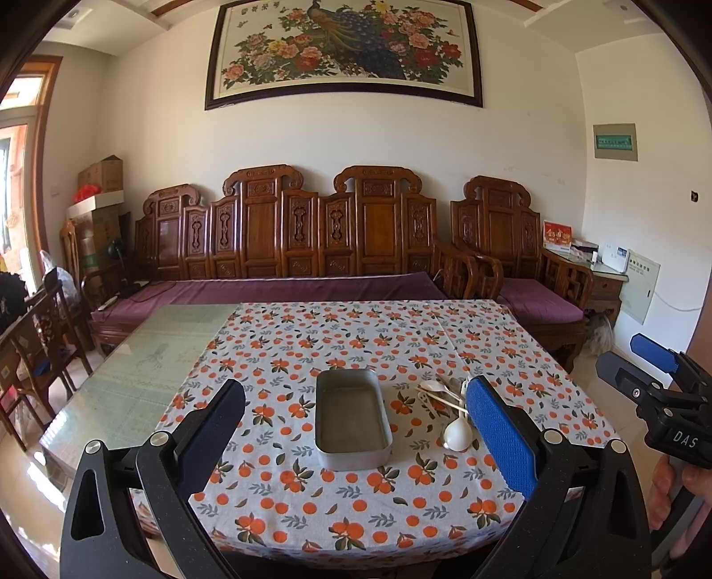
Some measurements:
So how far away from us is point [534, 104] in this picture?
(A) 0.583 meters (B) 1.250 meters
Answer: (B) 1.250 meters
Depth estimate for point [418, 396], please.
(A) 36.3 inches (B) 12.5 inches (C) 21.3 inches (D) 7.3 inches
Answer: (C) 21.3 inches
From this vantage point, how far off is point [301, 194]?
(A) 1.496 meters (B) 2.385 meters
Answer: (A) 1.496 meters
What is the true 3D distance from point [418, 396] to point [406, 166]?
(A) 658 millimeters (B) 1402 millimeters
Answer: (B) 1402 millimeters
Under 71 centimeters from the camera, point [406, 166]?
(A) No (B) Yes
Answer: (A) No
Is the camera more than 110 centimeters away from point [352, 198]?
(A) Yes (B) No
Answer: (A) Yes
